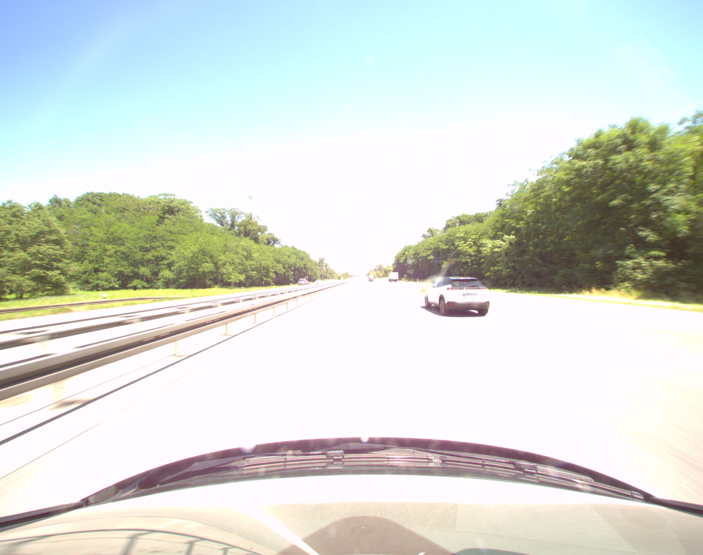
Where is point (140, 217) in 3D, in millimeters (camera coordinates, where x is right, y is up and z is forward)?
(-49305, 13828, 63470)

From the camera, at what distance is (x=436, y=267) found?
70.4 metres

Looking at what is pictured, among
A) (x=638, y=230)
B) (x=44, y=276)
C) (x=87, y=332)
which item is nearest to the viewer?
(x=87, y=332)

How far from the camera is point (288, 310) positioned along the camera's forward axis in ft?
43.6

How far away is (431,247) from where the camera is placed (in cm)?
7055

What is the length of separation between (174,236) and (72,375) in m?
75.8

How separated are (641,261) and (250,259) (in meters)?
69.0

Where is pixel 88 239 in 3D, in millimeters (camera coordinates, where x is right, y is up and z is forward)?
(-59590, 8634, 61993)

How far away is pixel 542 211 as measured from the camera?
2803cm

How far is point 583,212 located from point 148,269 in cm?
7826

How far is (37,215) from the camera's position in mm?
40579

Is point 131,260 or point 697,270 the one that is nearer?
point 697,270

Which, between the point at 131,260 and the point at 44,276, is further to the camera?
the point at 131,260

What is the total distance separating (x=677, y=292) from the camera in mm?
15126

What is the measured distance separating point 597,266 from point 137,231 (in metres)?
80.9

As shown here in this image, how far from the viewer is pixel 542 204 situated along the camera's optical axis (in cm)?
2793

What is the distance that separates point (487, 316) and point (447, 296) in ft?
5.53

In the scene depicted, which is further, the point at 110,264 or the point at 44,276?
the point at 110,264

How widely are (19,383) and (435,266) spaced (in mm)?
73052

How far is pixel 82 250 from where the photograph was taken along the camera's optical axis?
6303cm

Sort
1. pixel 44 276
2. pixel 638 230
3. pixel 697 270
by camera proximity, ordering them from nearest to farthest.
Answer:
1. pixel 697 270
2. pixel 638 230
3. pixel 44 276

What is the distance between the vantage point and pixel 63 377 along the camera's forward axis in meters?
3.09

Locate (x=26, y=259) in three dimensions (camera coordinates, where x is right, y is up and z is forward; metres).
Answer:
(-44.34, 2.46, 37.48)
